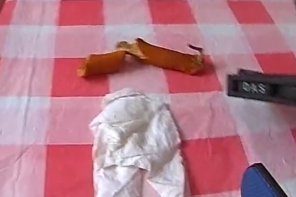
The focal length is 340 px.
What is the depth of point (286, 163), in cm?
25.6
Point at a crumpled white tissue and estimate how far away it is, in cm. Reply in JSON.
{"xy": [139, 150], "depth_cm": 26.0}
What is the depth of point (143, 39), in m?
0.38
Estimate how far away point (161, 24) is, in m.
0.39
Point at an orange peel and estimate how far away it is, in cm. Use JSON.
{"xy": [145, 55], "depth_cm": 33.7}
